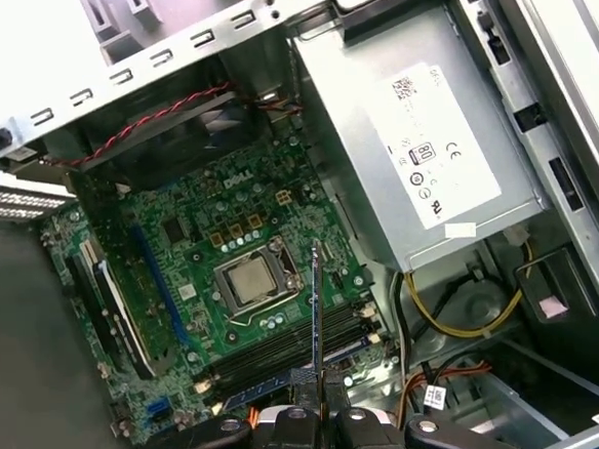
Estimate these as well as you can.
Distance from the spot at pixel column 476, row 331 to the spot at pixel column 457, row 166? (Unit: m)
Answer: roughly 0.154 m
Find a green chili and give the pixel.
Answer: No green chili in view, so I can't say.
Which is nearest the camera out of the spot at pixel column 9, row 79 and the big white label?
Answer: the big white label
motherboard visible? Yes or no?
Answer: yes
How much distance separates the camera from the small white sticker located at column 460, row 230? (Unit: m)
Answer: roughly 0.203 m
